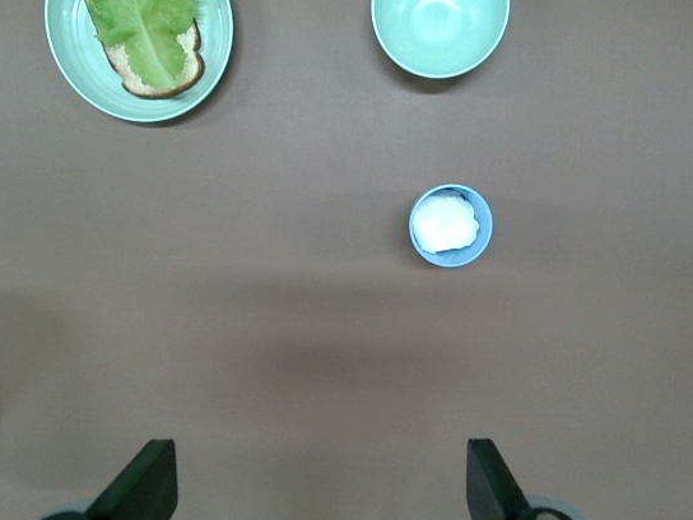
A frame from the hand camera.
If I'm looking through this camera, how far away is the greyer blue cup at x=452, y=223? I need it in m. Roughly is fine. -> Depth: 0.55 meters.
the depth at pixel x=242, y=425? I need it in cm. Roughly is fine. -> Roughly 62 centimeters from the viewpoint.
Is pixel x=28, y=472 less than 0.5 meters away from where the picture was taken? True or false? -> False
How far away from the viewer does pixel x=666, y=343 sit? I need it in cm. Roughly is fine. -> I'd say 58 centimeters.
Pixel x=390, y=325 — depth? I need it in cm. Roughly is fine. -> It's about 59 centimeters away.
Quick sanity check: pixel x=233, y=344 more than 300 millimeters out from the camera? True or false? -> True
